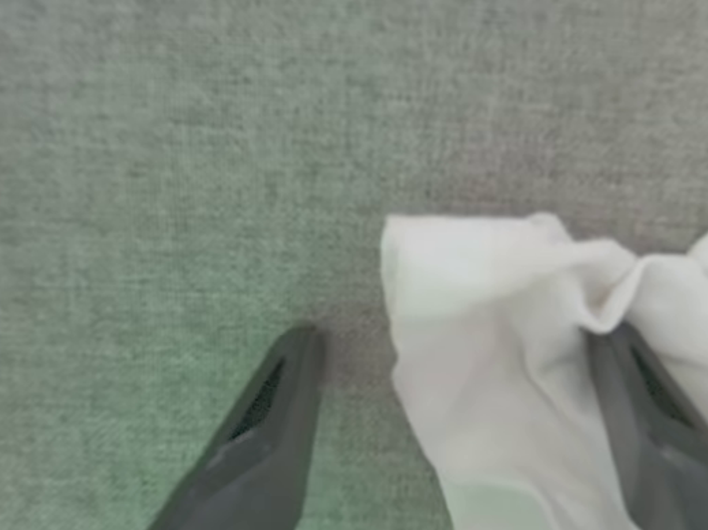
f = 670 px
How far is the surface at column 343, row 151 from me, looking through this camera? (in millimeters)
~93 mm
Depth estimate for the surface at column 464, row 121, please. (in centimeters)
~8.9 cm
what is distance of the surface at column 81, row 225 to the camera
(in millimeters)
~101 mm
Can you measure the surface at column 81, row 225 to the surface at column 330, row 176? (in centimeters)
~3.6 cm
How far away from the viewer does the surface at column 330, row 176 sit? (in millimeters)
~94 mm
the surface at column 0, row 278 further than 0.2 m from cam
No
